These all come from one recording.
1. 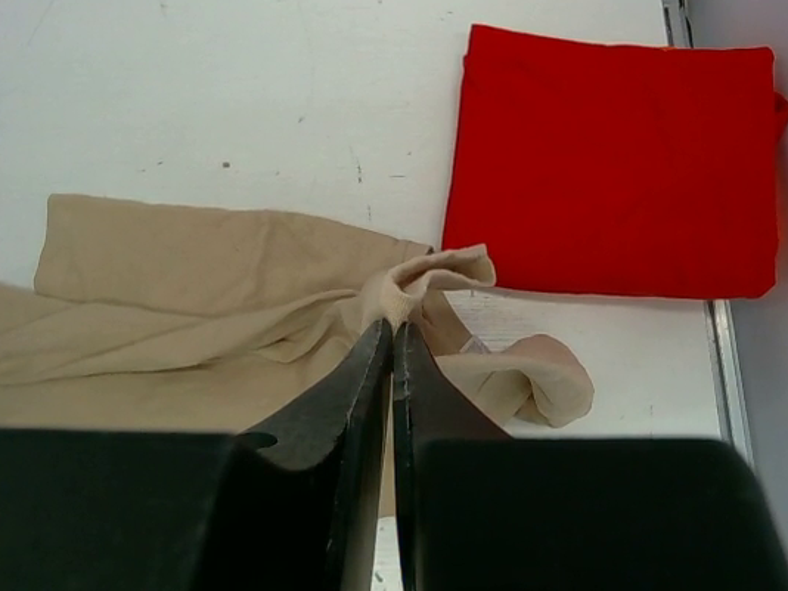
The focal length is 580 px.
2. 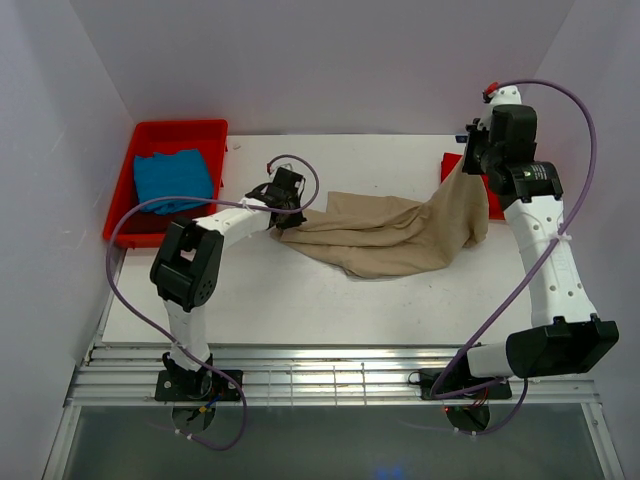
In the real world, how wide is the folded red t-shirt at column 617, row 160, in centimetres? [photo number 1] 23.1 cm
